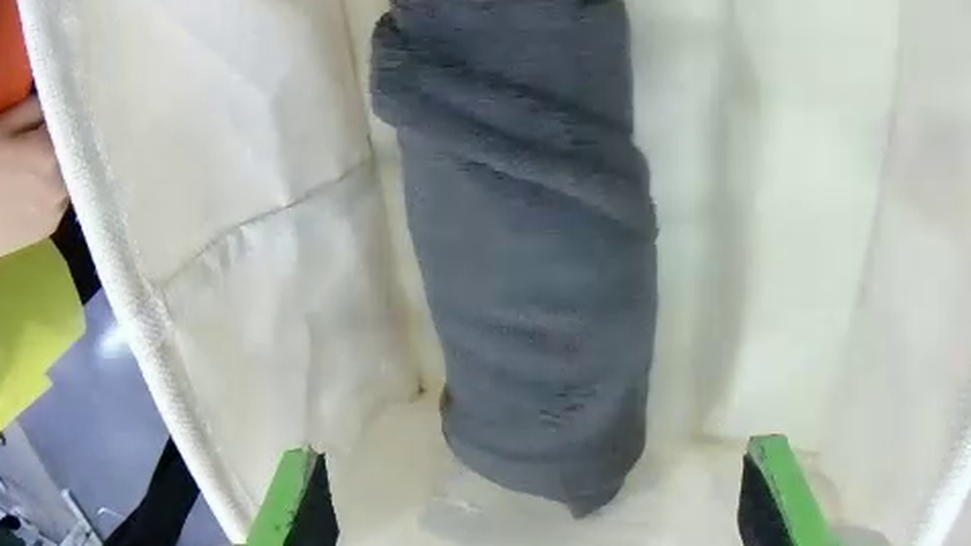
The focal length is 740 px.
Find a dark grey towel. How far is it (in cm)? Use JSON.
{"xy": [501, 41], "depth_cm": 18.3}
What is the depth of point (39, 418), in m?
2.426
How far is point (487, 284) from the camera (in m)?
0.224
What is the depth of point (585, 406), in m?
0.246
